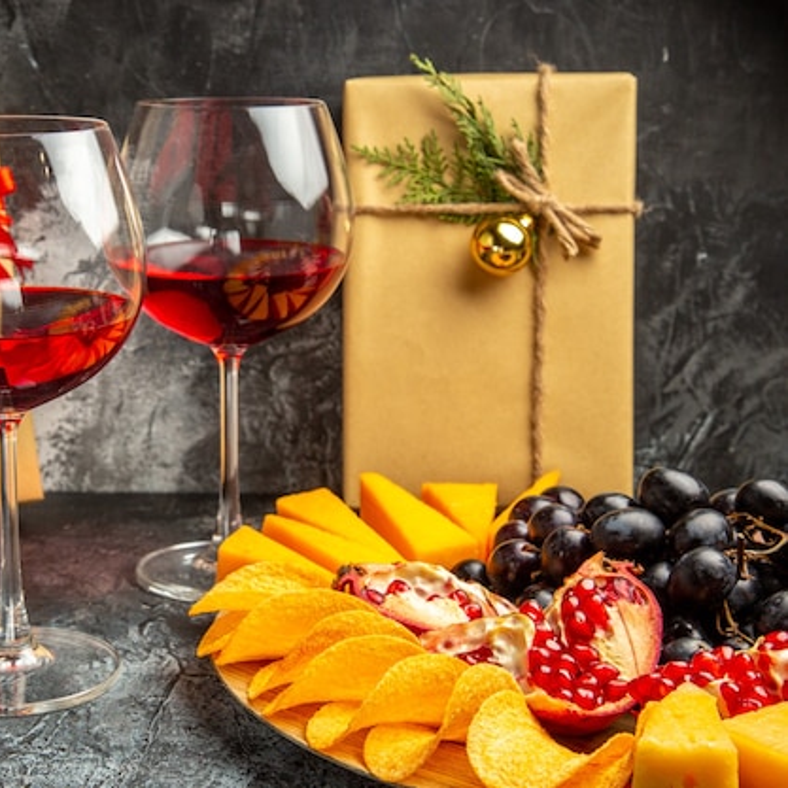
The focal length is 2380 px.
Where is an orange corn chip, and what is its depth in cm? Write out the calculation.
Location: (324, 641)
Edges: (250, 683), (392, 618)
Apparent size = √((392 - 250)² + (683 - 618)²) = 156 px
Physical size ≈ 5.5 cm
Distance from the camera = focal length × physical size / apparent size = 2380 × 5.5 / 156 = 83.9 cm
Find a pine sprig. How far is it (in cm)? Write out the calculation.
Location: (462, 161)
Edges: (361, 157), (533, 137)
Apparent size = √((533 - 361)² + (157 - 137)²) = 173 px
Physical size ≈ 7.8 cm
Distance from the camera = focal length × physical size / apparent size = 2380 × 7.8 / 173 = 107.3 cm
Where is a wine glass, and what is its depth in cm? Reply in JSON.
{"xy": [0, 342], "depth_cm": 85.2}
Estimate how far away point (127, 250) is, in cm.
87.4
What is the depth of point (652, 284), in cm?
113.3
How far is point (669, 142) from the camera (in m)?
1.12
